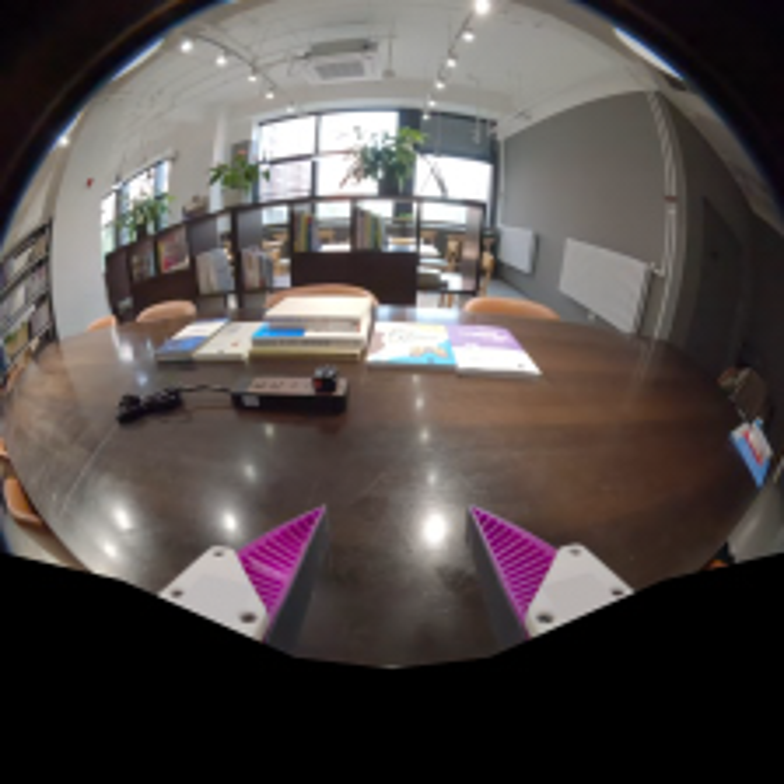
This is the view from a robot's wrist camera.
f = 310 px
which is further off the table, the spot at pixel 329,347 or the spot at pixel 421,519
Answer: spot at pixel 329,347
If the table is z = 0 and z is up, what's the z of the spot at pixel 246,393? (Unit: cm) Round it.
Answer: 3
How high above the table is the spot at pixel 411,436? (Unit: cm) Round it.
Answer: 0
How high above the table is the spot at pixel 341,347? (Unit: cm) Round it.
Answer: 3
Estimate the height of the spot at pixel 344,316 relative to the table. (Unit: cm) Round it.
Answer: 9
